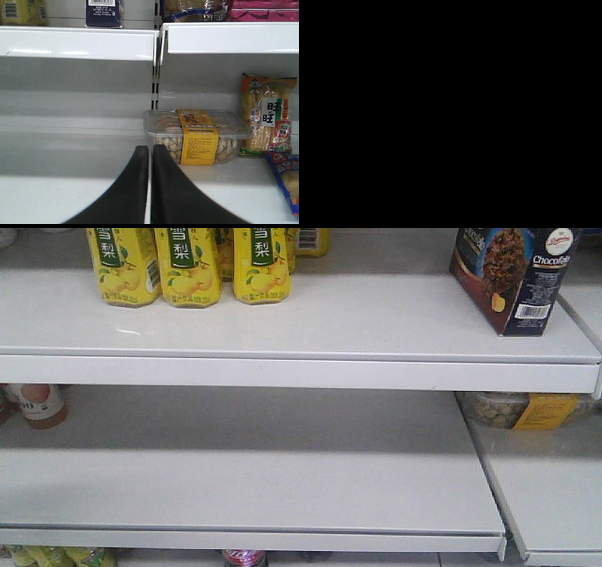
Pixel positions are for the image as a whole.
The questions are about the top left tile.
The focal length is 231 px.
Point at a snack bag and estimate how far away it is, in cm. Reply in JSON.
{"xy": [267, 117], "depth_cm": 56.2}
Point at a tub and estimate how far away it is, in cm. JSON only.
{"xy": [196, 137], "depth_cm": 48.8}
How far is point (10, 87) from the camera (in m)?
0.638
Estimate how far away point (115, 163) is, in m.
0.538
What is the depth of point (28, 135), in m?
0.662
